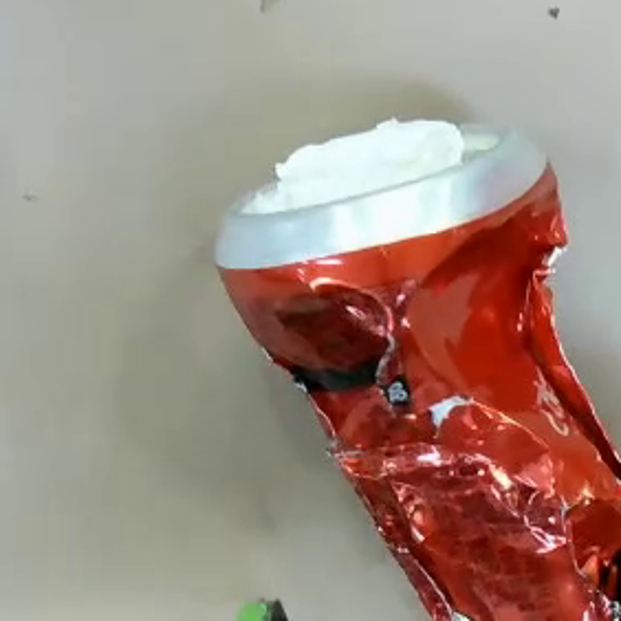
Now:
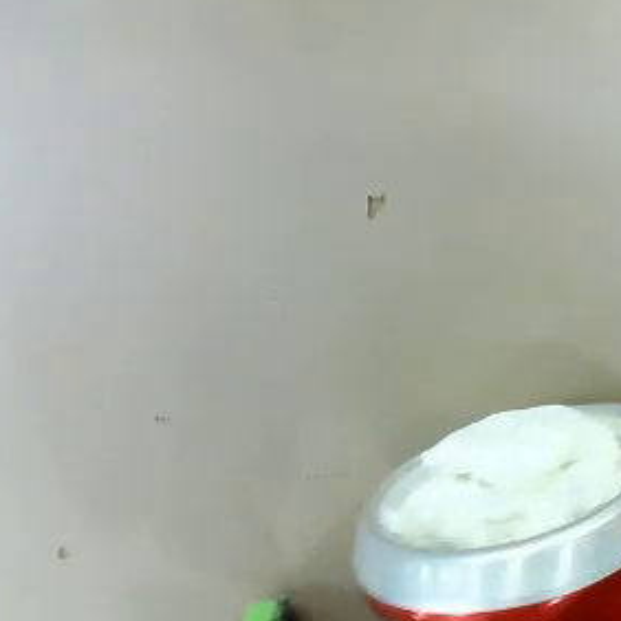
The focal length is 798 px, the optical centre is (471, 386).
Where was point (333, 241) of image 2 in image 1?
[230, 21]
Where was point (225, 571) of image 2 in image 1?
[84, 349]
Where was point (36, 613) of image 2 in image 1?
out of view
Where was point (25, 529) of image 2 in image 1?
out of view
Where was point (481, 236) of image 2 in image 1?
[366, 29]
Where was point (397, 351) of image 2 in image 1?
[277, 127]
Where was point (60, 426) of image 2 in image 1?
out of view
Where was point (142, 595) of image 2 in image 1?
out of view
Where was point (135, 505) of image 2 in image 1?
out of view
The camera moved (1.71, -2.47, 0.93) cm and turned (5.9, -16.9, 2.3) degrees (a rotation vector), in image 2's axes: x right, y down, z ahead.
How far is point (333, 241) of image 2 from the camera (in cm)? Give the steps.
In image 1: (230, 21)
Lens distortion: too large to triangulate
Depth by eye: about 12.7 cm
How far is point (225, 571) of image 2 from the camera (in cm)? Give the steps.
In image 1: (84, 349)
Lens distortion: too large to triangulate
Depth by eye: about 14.4 cm
